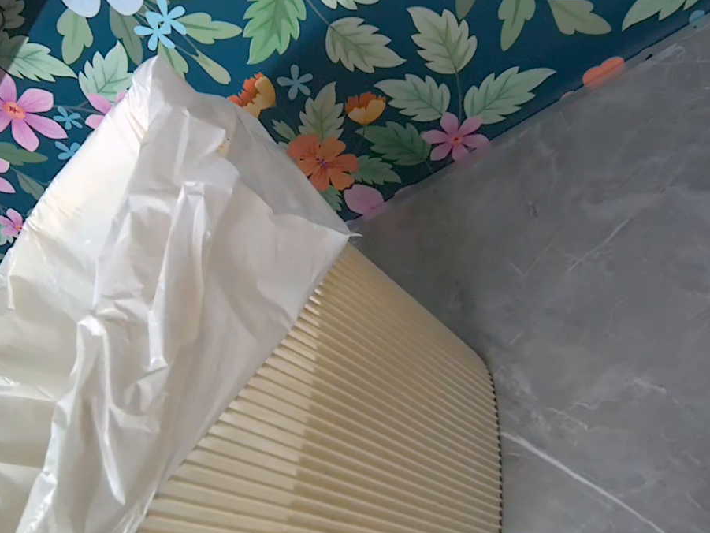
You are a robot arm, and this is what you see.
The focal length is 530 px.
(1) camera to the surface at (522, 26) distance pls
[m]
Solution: Along the camera's viewing axis, the surface at (522, 26) is 0.458 meters out.
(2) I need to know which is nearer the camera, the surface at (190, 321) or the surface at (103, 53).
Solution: Of the surface at (190, 321) and the surface at (103, 53), the camera is closer to the surface at (190, 321).
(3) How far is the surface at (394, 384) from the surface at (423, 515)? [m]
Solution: Measured point to point, the surface at (394, 384) and the surface at (423, 515) are 0.071 meters apart.
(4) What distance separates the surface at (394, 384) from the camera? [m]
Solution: From the lens, the surface at (394, 384) is about 0.297 meters away.
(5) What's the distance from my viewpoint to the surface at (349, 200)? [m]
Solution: In this image, the depth of the surface at (349, 200) is roughly 0.615 meters.
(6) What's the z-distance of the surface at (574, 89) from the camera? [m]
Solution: Seen from the camera, the surface at (574, 89) lies at a depth of 0.504 meters.
